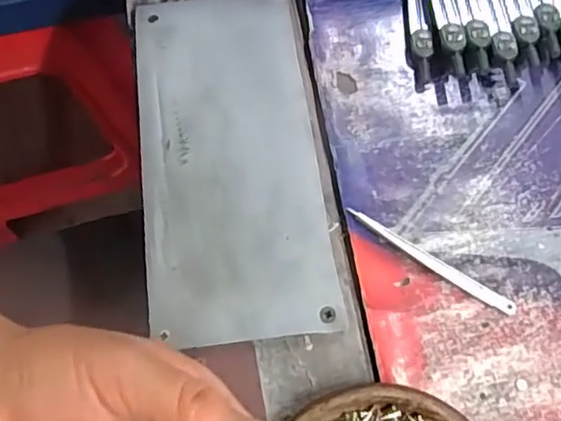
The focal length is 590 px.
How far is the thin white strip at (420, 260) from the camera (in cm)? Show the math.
Edges: (348, 214), (515, 313)
Physical size ≈ 10.0 cm
Size in the image = √((515 - 348)² + (313 - 214)²) = 194 px
Depth = focal length · physical size / size in the image = 590 · 10.0 / 194 = 30.4 cm
